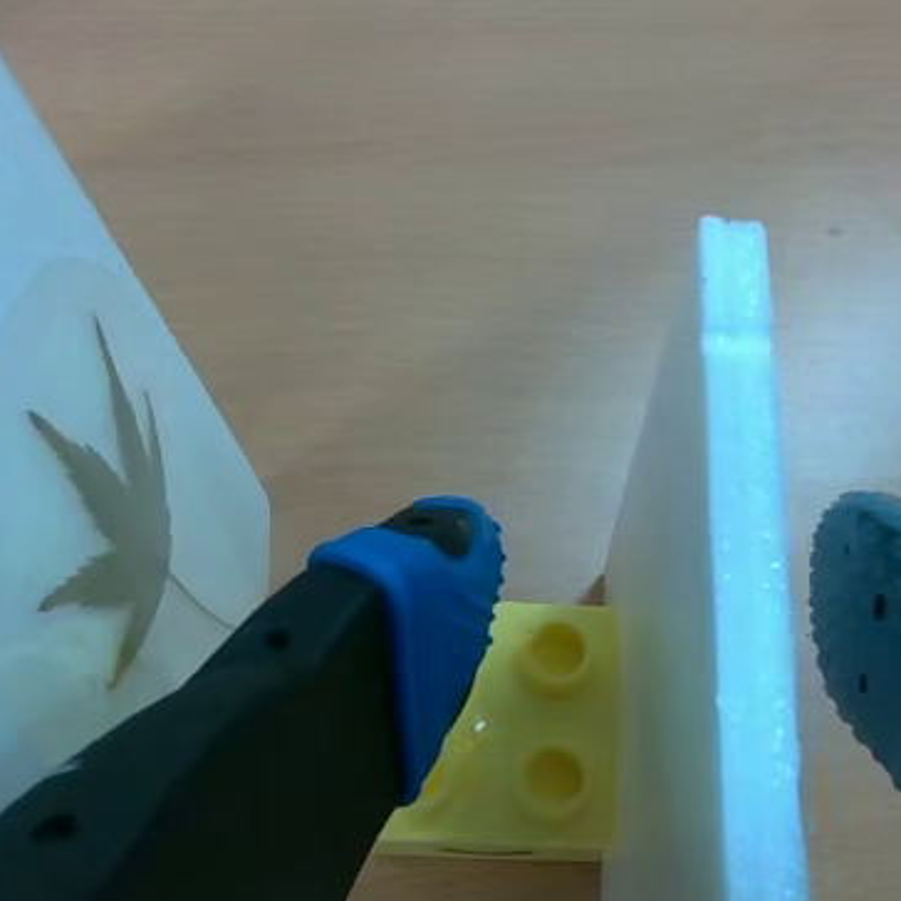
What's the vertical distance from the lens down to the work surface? 14.5 centimetres
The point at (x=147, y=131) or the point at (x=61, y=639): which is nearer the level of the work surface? The point at (x=147, y=131)
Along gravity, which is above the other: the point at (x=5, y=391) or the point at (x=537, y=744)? The point at (x=5, y=391)
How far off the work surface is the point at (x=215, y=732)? 6.1 centimetres
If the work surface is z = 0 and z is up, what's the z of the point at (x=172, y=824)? 6.4 centimetres
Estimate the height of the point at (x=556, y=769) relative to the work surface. 1.5 centimetres
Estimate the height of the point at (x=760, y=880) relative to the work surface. 8.0 centimetres
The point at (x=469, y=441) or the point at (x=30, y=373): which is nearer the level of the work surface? The point at (x=469, y=441)
